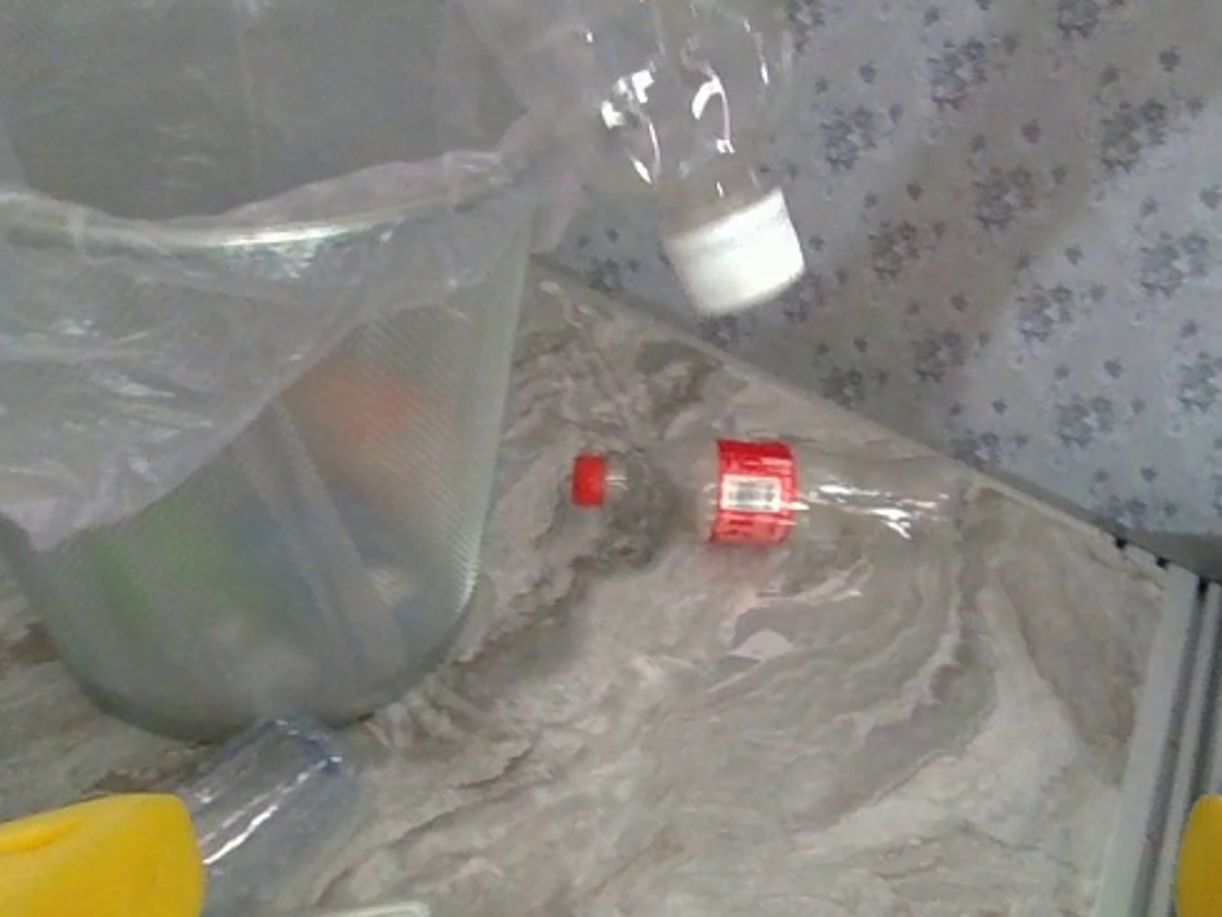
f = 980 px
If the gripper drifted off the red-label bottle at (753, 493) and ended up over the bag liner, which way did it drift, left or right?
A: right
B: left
B: left
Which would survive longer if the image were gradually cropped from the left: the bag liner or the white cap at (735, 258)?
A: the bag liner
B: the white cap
B: the white cap
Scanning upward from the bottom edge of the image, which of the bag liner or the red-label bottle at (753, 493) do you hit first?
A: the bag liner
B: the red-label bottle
B: the red-label bottle
